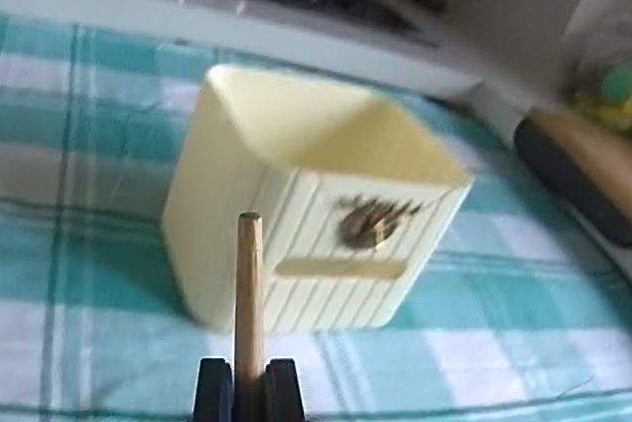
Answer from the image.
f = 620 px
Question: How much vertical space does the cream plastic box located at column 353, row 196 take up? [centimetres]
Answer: It's 12.4 cm tall.

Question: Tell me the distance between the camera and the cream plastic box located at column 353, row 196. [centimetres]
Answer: Somewhere near 33.7 cm.

